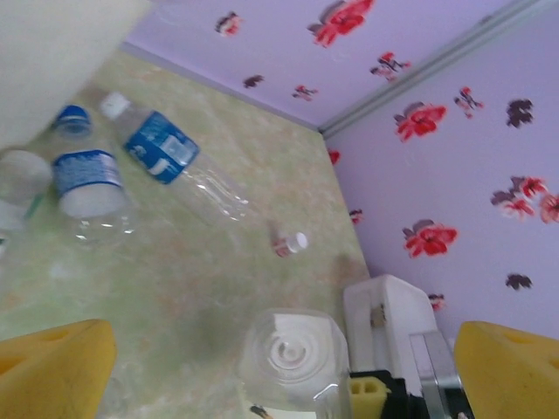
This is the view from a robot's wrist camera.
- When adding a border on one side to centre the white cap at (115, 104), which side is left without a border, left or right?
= right
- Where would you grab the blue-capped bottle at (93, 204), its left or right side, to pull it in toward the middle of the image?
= right
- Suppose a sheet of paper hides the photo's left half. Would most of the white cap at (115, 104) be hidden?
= yes
